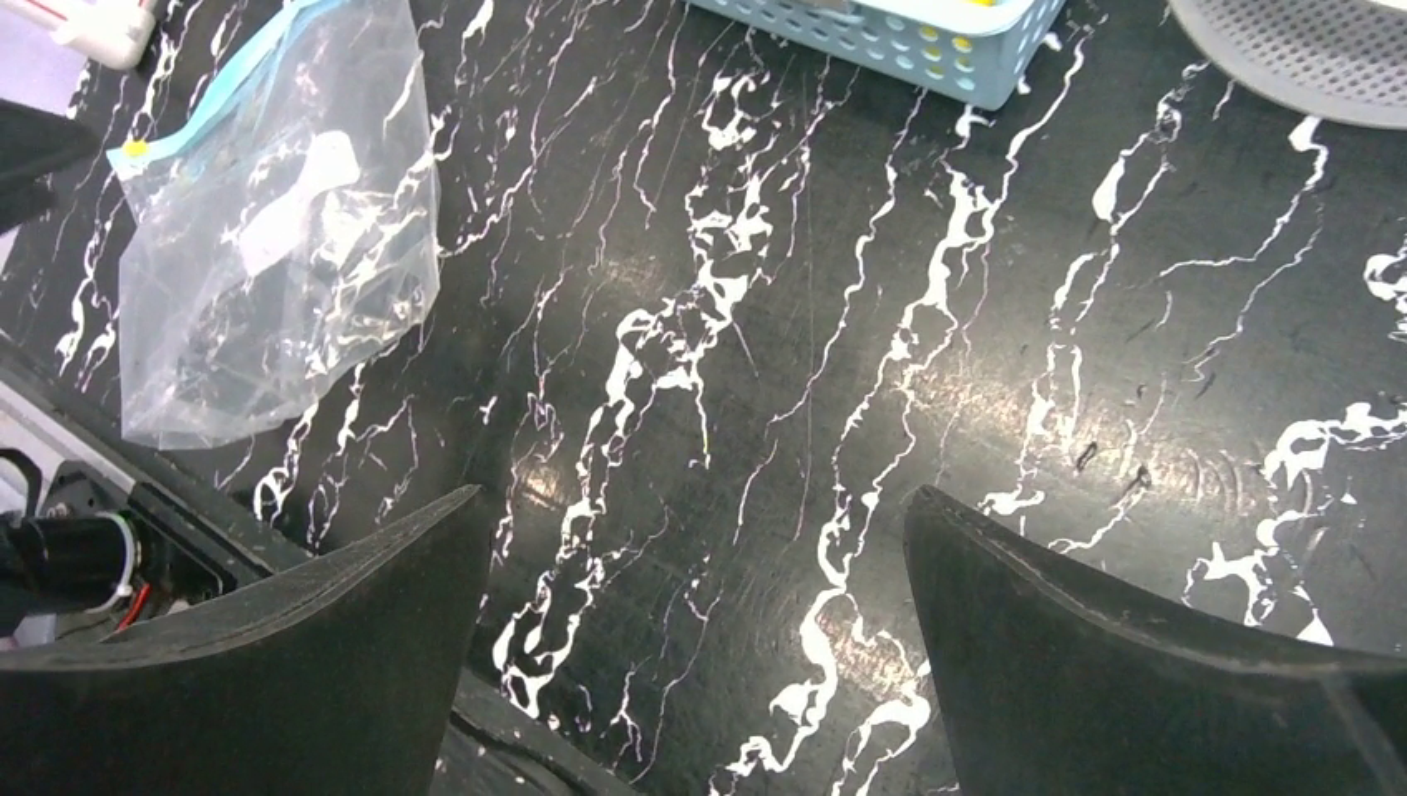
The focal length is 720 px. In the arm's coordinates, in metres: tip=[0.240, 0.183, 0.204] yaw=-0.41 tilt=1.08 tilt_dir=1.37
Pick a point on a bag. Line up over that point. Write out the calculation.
Bag: pixel (281, 266)
Spot straight below the gripper: (853, 511)
Gap right in the image ≈ -0.370 m
Gap up in the image ≈ 0.169 m
Image right, in the arm's axes = (cos(yaw), sin(yaw)) = (cos(-0.41), sin(-0.41)) = (0.917, -0.399)
Image up, in the arm's axes = (-sin(yaw), cos(yaw)) = (0.399, 0.917)
Move = gap right · image right + gap up · image up = -0.370 · (0.917, -0.399) + 0.169 · (0.399, 0.917) = (-0.272, 0.303) m
Goal = tip + move = (0.240, 0.183) + (-0.272, 0.303) = (-0.032, 0.486) m
Length of the move = √((-0.272)² + 0.303²) = 0.407 m
Lined up before the move (within 0.02 m)? 0.407 ≥ 0.02, so no
